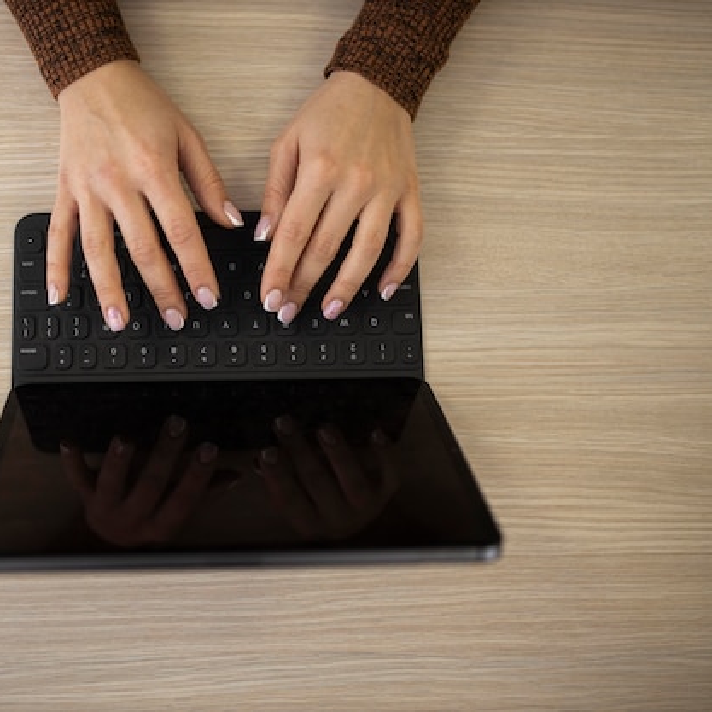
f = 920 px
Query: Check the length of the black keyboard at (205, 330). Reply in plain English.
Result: Roughly 0.247 m at its longest.
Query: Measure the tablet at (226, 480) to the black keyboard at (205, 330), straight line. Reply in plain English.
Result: It's about 0.113 m.
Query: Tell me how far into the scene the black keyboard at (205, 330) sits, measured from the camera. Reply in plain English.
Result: The camera is 0.562 m from the black keyboard at (205, 330).
